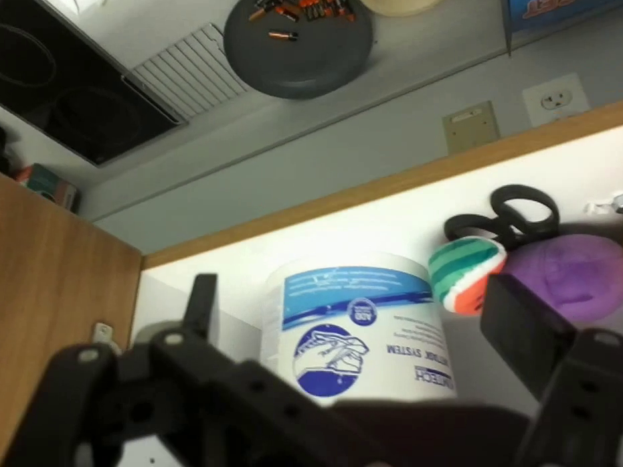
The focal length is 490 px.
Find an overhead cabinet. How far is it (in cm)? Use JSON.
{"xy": [391, 184], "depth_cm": 35.3}
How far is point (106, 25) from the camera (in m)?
0.867
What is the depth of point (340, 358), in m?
0.379
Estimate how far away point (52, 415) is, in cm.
9.0
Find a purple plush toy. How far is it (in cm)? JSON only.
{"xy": [569, 279], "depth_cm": 34.7}
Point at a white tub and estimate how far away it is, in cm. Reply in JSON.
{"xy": [361, 336], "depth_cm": 38.6}
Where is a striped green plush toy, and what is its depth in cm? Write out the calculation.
Location: (463, 269)
Edge pixels: (443, 306), (480, 236)
Span in pixels = √((480 − 443)² + (306 − 236)²) = 79 px
Actual span ≈ 6.3 cm
Distance = focal length × actual span ÷ span in pixels = 490 × 6.3 ÷ 79 = 39.1 cm
